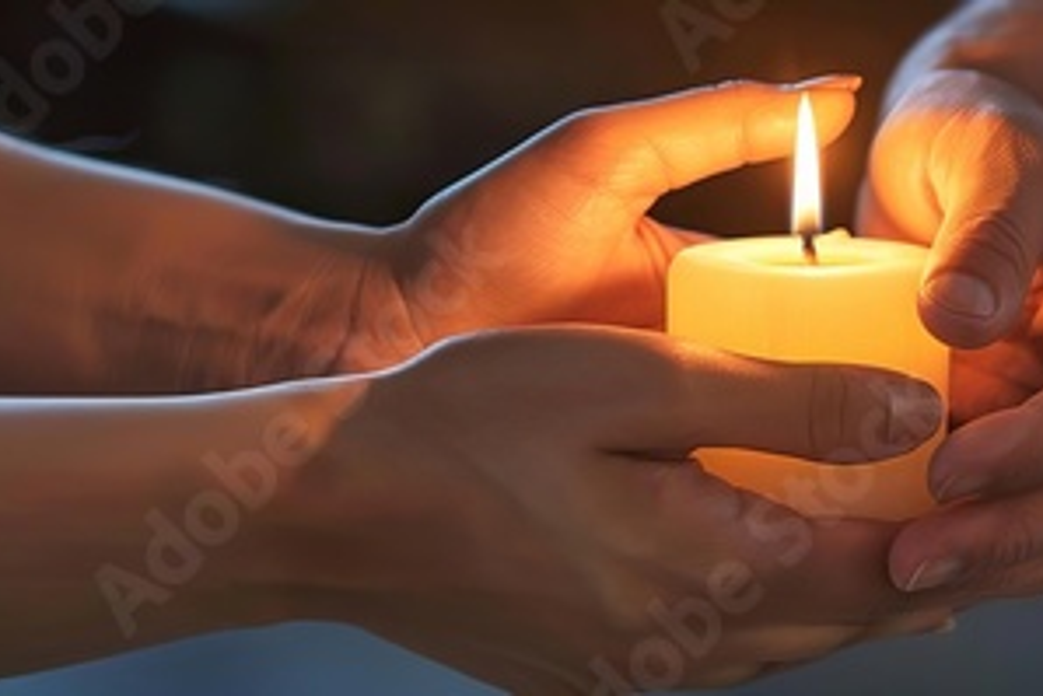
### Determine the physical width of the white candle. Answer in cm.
5.9cm

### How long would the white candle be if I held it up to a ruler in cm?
9.5cm

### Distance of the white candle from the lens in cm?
66.7cm

